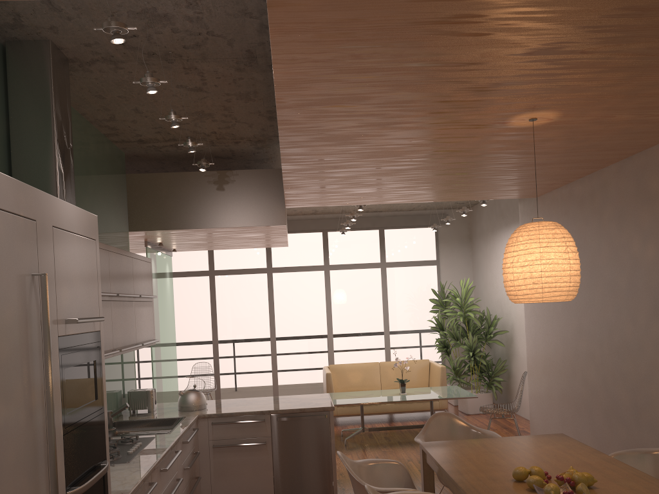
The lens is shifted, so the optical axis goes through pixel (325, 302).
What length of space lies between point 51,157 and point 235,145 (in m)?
2.49

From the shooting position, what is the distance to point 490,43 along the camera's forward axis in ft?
7.23

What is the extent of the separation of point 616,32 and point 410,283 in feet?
26.6

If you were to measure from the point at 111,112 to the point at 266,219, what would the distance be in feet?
5.87

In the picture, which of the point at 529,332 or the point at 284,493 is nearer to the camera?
the point at 284,493

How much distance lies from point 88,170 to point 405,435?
16.7 feet

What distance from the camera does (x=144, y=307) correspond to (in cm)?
462

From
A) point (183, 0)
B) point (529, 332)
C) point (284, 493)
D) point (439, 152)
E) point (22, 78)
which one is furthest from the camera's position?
point (529, 332)

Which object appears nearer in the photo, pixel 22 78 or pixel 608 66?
pixel 608 66

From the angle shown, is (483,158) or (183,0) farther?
(483,158)

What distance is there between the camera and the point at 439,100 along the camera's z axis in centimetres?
281

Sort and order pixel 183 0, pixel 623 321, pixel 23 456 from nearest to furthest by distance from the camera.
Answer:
pixel 23 456
pixel 183 0
pixel 623 321

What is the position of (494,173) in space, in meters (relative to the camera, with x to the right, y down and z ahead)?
(1.37, -1.04, 4.60)

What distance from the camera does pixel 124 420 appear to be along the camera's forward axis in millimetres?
4837

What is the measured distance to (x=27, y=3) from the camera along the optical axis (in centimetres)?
286

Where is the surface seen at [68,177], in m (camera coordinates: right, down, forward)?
(-1.54, -0.75, 3.40)

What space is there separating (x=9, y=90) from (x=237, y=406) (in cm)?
312

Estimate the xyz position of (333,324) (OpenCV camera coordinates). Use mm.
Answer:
(137, 400, 10163)

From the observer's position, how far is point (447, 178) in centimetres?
468

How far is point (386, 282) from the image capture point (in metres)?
10.2

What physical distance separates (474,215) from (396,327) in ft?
7.94

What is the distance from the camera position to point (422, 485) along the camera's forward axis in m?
3.93

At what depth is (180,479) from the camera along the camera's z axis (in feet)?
13.1
